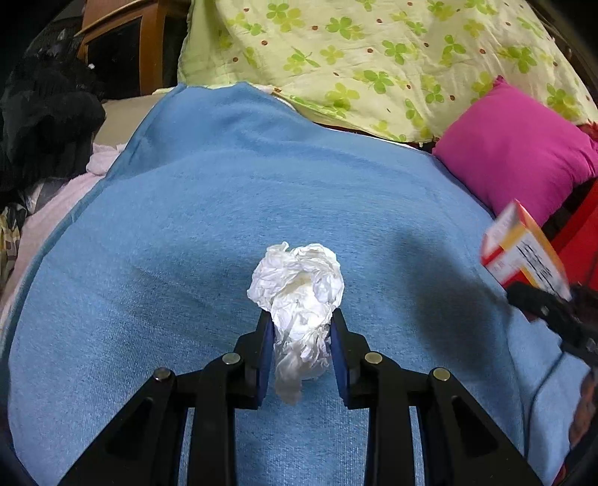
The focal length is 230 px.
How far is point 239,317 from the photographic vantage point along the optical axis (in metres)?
0.151

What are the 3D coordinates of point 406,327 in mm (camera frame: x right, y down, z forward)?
(84, 54, 158)

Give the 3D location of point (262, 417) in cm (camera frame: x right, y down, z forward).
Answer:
(-2.1, 9.3, 11.0)

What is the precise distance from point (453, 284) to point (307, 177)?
0.700 ft

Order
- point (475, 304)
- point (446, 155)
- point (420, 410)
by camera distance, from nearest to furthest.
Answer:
point (420, 410)
point (475, 304)
point (446, 155)

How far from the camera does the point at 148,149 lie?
0.976 feet

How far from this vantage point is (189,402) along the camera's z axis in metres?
0.063

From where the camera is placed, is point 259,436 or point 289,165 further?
point 289,165

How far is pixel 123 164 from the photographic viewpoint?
0.896 feet

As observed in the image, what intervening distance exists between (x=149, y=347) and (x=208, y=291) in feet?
0.202

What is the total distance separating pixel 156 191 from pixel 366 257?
25.0 centimetres

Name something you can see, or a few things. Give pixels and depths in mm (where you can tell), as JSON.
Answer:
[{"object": "magenta pillow", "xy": [516, 150]}, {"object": "crumpled white tissue wad", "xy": [299, 295], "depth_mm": 113}, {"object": "green clover-print quilt", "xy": [374, 56]}, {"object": "blue fleece blanket", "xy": [232, 232], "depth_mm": 202}]

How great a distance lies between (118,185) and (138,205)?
0.090 metres

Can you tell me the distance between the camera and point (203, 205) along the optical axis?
22.4 centimetres

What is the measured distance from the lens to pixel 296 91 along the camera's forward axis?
0.505 meters

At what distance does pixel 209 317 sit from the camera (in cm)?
14.7

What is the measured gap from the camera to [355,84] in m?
0.538

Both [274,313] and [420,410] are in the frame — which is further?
[274,313]
